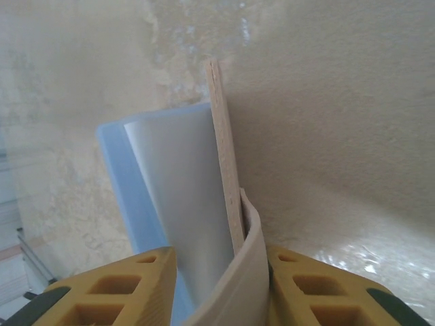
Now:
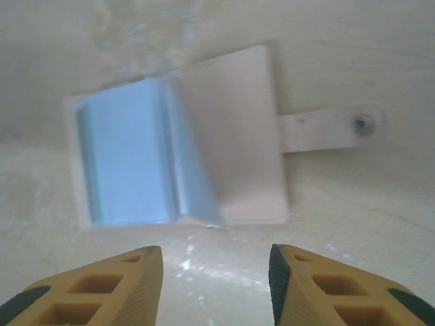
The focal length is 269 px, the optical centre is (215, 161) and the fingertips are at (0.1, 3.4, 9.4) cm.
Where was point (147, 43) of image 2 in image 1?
[198, 52]
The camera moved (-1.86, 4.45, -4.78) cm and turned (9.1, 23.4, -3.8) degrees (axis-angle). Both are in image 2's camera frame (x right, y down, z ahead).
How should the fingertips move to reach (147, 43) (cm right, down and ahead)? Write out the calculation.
Same point in image 1: (198, 52)
Lens distortion: small
With the camera's turn undone = (198, 52) rotated by (-9.1, -23.4, 3.8) degrees = (89, 86)
Disparity in x = 89 − 147 = -58 px
Pixels from centre = 89 − 215 = -126 px
Depth = (focal length × move right − pixels from centre × move ahead) / disparity = (269 × (-1.86) − (-126) × (-4.78)) / (-58) = (-500.34 − 602.28) / (-58) = -1102.62 / (-58) = 19.0 cm
Right of the camera = (x − centre x) × depth / focal length = (147 − 215) × 19.0 / 269 = -4.8 cm
Down from the camera = (y − centre y) × depth / focal length = (43 − 161) × 19.0 / 269 = -8.3 cm
From the fingertips = (right, down, depth) − fingertips = (-4.8, -8.3, 19.0) − (0.1, 3.4, 9.4) = (-4.9, -11.7, 9.6) cm
Between the fingers? no
